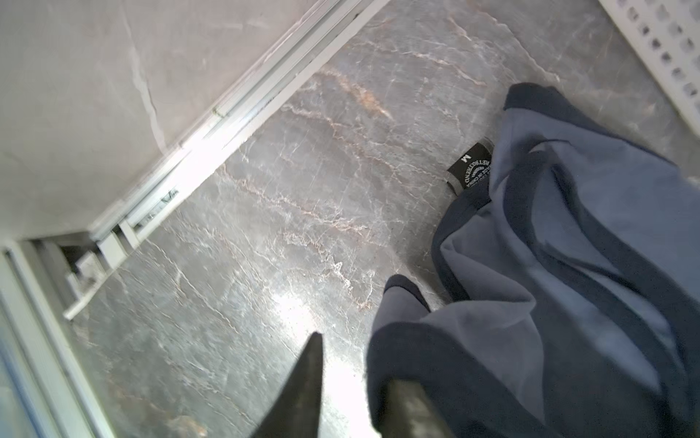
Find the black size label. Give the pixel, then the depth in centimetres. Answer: 469,167, 17.8 centimeters
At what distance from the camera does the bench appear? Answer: No bench in view.
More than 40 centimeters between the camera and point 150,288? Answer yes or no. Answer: No.
